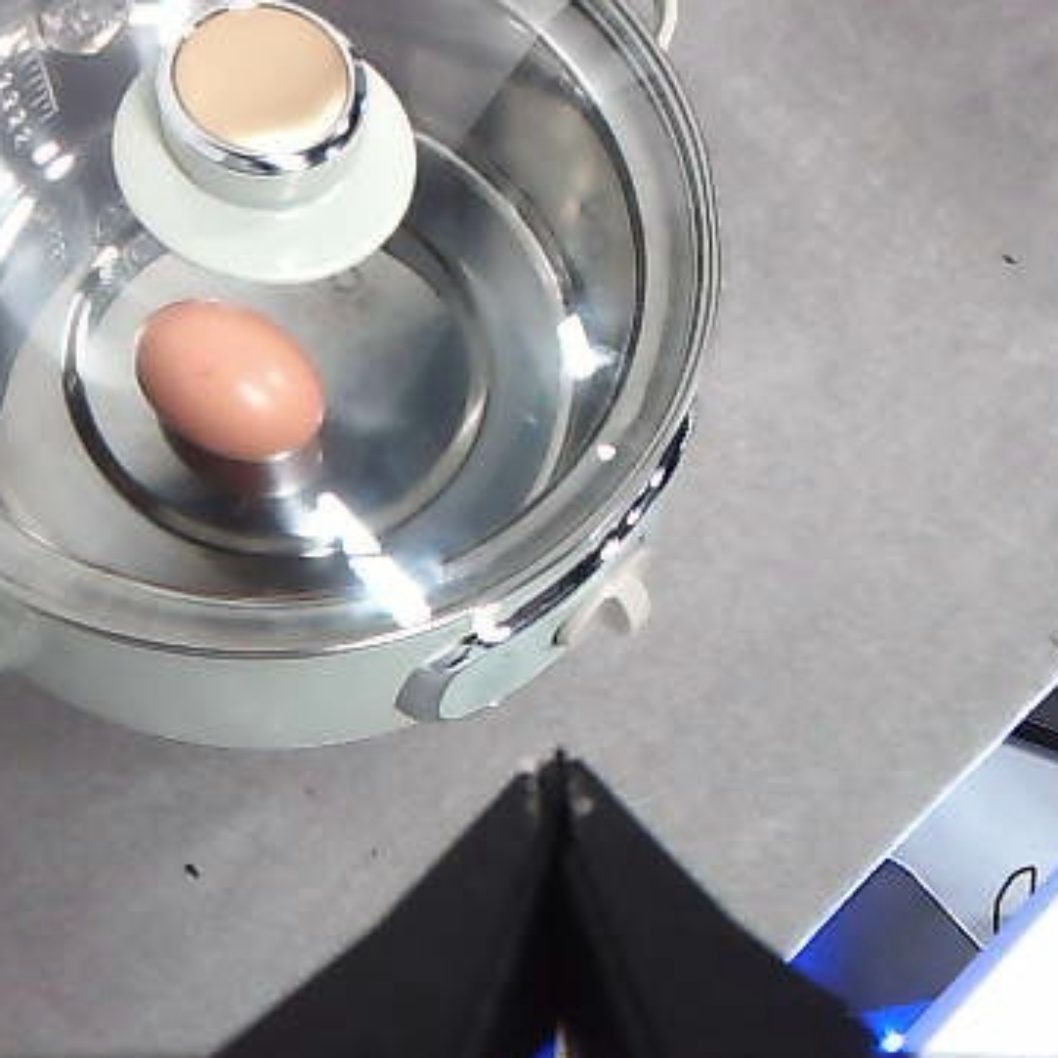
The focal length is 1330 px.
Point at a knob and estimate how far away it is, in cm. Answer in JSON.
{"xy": [265, 95], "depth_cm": 30.1}
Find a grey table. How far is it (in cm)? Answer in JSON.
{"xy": [1003, 274], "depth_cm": 55.0}
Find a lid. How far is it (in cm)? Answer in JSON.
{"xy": [479, 186], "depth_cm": 46.2}
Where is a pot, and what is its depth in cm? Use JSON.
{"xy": [227, 684], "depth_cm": 33.4}
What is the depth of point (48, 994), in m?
0.413
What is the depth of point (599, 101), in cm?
39.6
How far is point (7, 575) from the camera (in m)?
0.315
